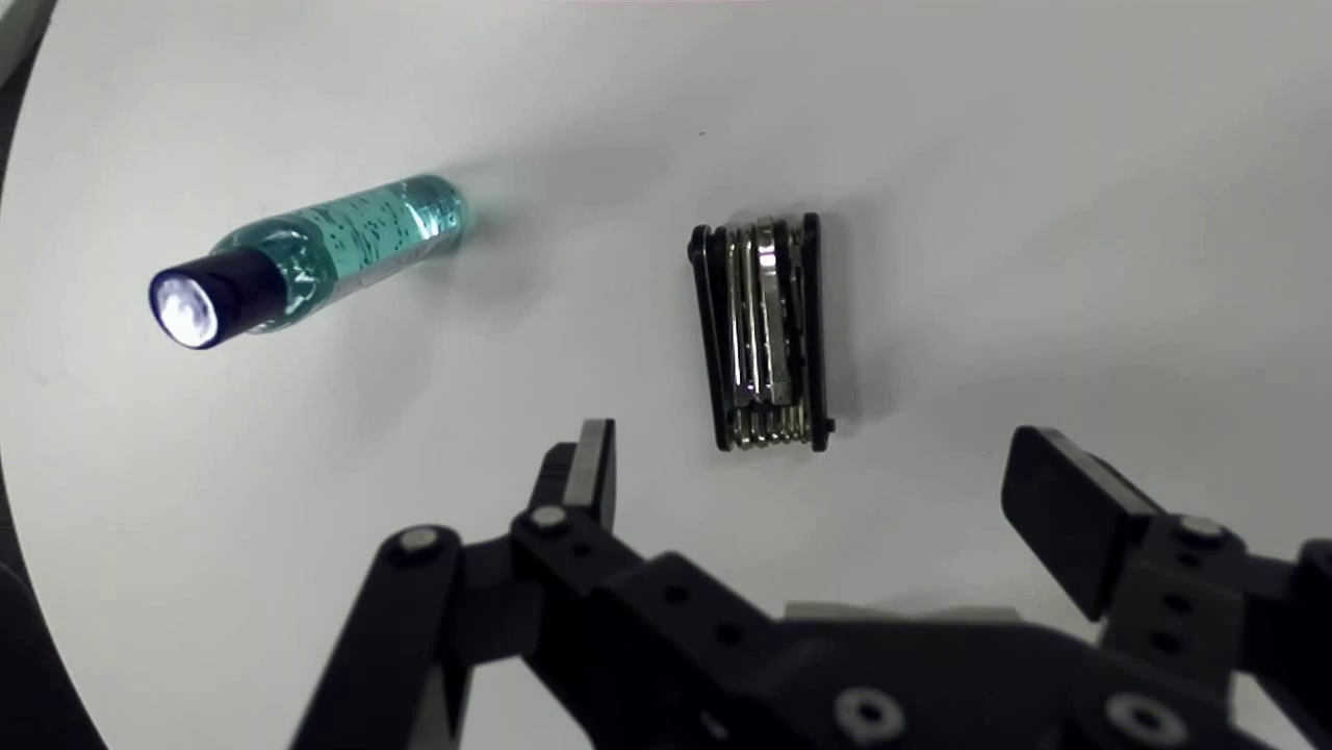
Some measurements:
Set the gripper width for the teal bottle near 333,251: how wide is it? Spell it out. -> thirty millimetres
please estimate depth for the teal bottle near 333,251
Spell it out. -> two hundred twenty-two millimetres
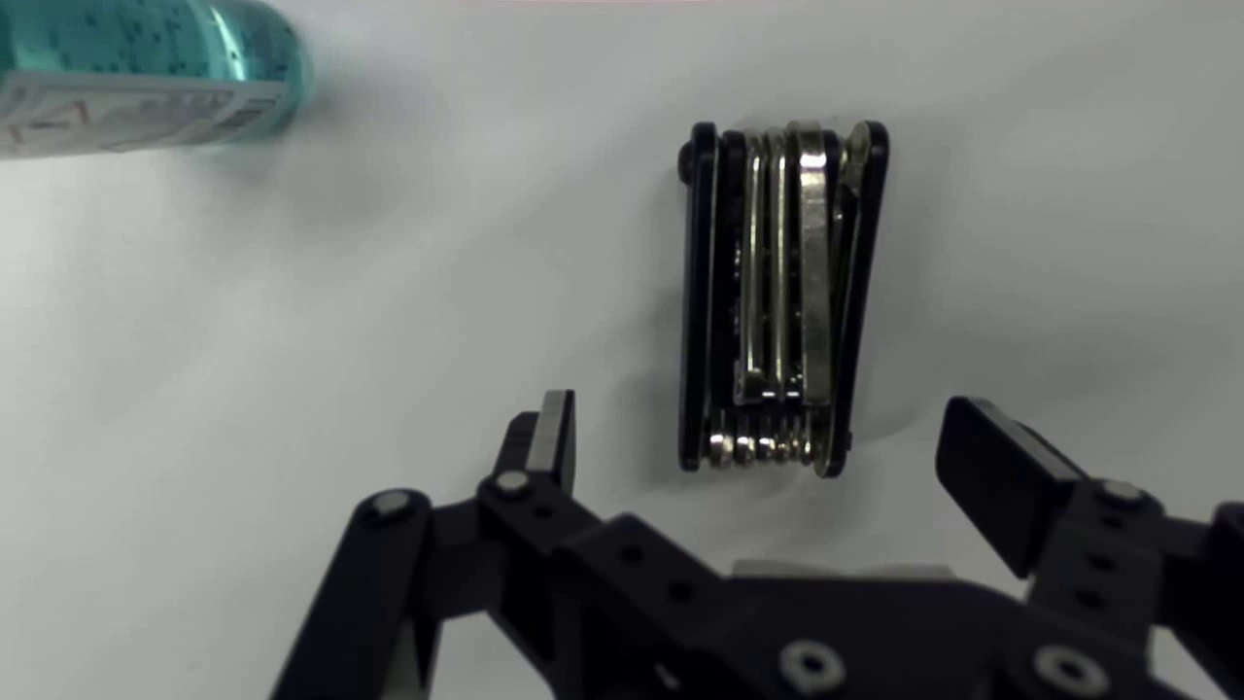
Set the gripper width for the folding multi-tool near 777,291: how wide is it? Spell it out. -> forty-three millimetres
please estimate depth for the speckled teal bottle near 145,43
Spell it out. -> one hundred seventeen millimetres
